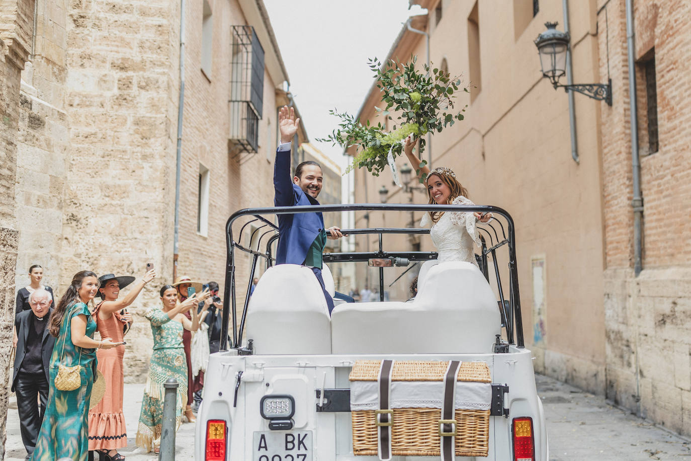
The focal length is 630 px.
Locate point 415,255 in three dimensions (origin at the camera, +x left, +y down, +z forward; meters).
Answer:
(-0.62, 0.22, 5.57)

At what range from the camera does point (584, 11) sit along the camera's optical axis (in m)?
10.0

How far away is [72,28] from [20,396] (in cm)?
654

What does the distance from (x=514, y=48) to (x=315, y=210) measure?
11312 millimetres

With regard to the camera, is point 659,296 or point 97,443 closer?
point 97,443

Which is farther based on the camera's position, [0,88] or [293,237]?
[0,88]

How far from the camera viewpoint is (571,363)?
10.6 meters

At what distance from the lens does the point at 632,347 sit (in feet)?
27.3

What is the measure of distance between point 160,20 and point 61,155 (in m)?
2.74

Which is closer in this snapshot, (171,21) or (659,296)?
(659,296)

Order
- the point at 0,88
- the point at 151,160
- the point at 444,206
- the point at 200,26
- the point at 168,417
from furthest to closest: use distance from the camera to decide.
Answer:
1. the point at 200,26
2. the point at 151,160
3. the point at 0,88
4. the point at 168,417
5. the point at 444,206

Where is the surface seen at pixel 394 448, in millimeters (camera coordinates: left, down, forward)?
(-225, 996, 2889)

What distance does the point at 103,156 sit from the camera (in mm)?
10086

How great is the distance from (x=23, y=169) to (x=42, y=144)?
546 millimetres

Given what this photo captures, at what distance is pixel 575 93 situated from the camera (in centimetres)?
1048

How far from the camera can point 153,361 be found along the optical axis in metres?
6.20

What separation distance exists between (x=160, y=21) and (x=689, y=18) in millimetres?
7750

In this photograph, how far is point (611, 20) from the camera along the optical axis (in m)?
9.14

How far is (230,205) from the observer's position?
52.4ft

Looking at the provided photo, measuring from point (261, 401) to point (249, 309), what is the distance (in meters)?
0.52

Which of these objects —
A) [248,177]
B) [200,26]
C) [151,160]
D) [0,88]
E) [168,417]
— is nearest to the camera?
[168,417]

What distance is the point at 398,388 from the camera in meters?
2.89

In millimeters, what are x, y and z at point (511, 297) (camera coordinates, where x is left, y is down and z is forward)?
(-922, 372, 3498)
